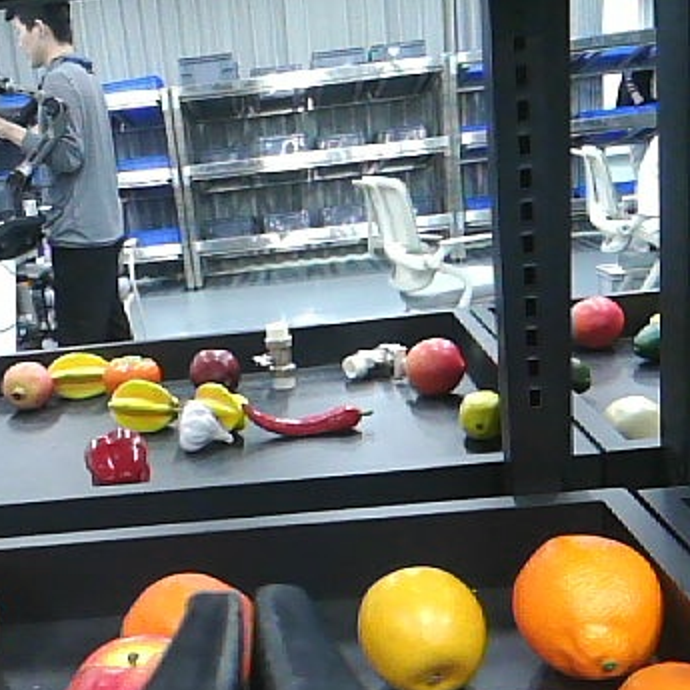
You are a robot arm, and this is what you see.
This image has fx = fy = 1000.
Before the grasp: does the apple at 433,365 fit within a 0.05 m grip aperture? no
